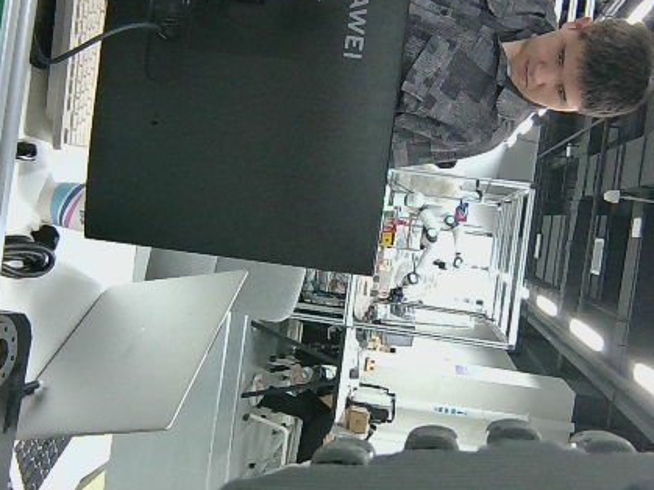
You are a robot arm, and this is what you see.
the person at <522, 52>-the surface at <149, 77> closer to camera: surface at <149, 77>
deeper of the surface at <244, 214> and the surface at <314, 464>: surface at <244, 214>
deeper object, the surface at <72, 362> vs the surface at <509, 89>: surface at <509, 89>
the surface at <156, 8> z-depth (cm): 76.7
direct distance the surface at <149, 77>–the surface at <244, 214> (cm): 17.5
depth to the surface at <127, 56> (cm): 78.0
